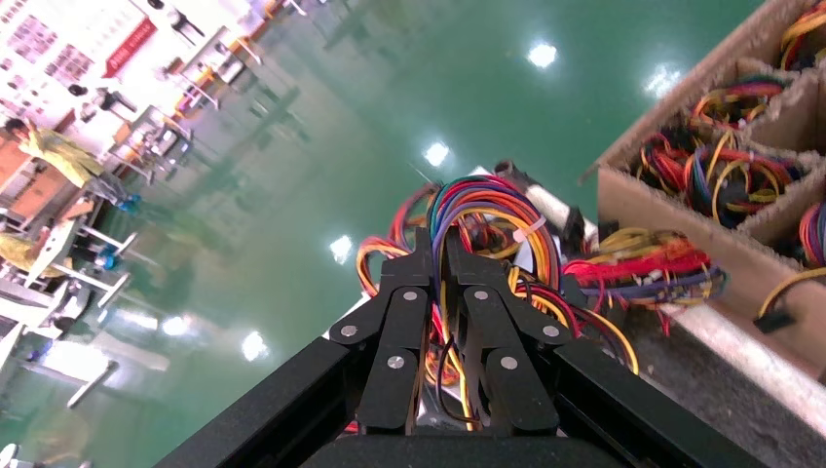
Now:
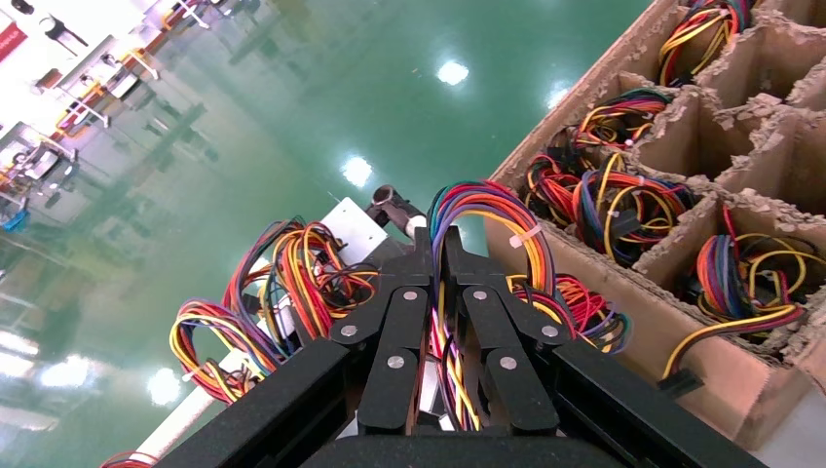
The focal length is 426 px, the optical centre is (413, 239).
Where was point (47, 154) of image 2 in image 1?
[168, 133]
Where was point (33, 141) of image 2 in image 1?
[158, 122]
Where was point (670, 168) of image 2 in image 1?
[783, 143]
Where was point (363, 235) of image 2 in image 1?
hidden
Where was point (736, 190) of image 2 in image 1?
out of view
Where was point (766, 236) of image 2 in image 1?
out of view
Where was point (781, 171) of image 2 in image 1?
out of view
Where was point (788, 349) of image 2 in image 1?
out of view
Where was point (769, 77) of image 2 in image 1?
out of view
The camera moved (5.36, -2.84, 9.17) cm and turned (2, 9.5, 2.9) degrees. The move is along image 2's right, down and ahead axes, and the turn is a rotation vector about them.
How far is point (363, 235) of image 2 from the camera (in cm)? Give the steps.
Same point in image 1: hidden, so can't triangulate
Estimated depth ≈ 39.6 cm
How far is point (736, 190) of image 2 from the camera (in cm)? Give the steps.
Same point in image 1: out of view, so can't triangulate
Estimated depth ≈ 33.1 cm
